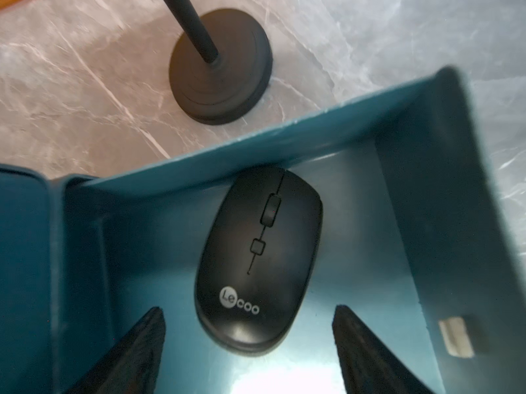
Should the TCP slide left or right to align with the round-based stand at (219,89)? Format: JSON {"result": "left"}
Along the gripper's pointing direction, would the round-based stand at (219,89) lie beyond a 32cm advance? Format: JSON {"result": false}
